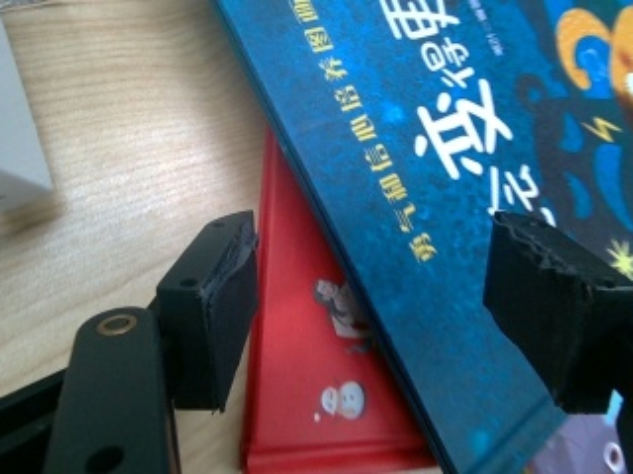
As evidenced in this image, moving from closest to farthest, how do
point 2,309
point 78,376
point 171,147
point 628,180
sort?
1. point 78,376
2. point 2,309
3. point 171,147
4. point 628,180

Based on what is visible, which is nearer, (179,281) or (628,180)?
(179,281)

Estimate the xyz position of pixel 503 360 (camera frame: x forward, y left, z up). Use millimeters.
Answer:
(117, -52, -34)

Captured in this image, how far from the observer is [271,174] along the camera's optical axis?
0.127 m

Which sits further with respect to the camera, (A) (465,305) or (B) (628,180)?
(B) (628,180)

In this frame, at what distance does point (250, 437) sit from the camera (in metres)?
0.111

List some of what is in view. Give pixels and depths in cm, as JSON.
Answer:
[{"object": "red book", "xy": [327, 386], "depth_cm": 11.9}, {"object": "blue hardcover picture book", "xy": [463, 198], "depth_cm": 13.0}]

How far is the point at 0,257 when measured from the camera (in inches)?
4.19

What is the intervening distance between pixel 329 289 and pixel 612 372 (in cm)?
7.3

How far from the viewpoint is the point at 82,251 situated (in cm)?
11.4

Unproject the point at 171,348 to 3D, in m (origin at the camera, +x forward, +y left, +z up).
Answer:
(0.070, 0.023, -0.018)

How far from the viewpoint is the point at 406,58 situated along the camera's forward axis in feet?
0.446

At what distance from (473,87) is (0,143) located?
5.42 inches

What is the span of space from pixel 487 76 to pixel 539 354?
113mm

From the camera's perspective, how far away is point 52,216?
0.369 ft

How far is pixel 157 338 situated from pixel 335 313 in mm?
66

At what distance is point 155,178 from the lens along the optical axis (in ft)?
0.409

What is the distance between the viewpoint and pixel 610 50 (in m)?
0.188
